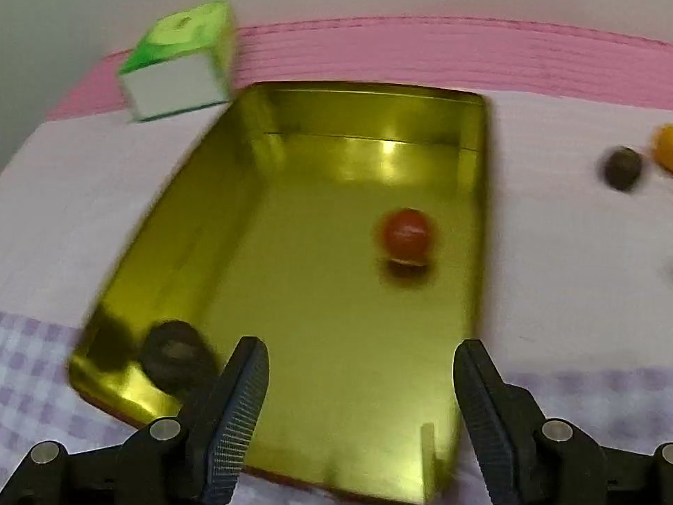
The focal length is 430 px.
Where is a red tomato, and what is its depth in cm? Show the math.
Pixel: (407, 234)
Edges: (404, 266), (408, 208)
Size in pixels = √((408 − 404)² + (266 − 208)²) = 58 px
Real size ≈ 3.1 cm
Depth = focal length × real size ÷ size in pixels = 430 × 3.1 ÷ 58 = 23.0 cm
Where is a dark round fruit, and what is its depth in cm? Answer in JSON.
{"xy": [173, 363], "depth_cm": 18.2}
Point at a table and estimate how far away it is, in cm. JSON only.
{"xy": [31, 155], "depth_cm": 36.8}
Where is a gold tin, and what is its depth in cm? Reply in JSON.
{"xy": [288, 390], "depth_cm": 19.5}
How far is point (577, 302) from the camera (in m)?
0.21
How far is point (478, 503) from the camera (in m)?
0.15
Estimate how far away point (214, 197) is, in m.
0.27
